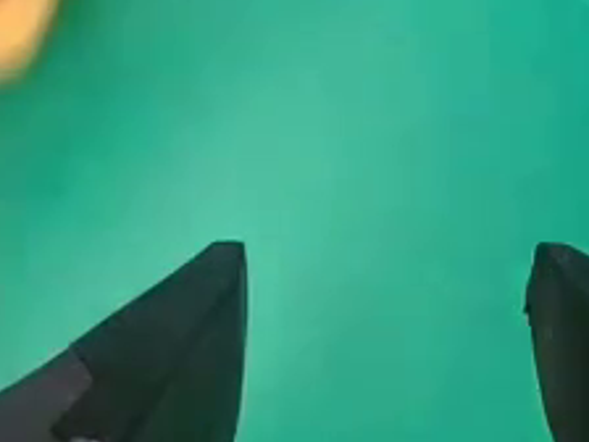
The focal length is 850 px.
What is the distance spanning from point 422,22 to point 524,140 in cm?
6.3

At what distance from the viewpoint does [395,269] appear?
0.313 meters

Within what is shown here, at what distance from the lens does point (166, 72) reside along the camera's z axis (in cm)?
32.7

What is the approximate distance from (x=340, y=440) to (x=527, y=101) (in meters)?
0.147

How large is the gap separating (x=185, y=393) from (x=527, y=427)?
251mm

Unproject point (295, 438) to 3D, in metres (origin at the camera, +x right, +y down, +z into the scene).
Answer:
(0.000, 0.073, 0.297)

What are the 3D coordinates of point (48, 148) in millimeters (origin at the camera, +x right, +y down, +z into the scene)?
(-92, -27, 316)

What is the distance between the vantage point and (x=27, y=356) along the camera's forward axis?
0.298 metres

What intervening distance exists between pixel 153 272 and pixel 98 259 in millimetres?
20

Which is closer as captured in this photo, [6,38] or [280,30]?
[6,38]

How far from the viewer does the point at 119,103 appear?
0.322 meters

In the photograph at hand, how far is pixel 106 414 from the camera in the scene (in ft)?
0.213

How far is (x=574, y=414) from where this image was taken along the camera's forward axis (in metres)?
0.092

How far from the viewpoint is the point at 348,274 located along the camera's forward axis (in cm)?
31.2

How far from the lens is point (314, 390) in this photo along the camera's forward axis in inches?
11.87

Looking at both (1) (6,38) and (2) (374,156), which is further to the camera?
(2) (374,156)

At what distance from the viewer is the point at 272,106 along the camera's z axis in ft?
1.071

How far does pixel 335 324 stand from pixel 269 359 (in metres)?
0.026

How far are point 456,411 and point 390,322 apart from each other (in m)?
0.037

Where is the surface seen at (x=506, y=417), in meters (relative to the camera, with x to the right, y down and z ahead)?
(0.073, 0.067, 0.303)
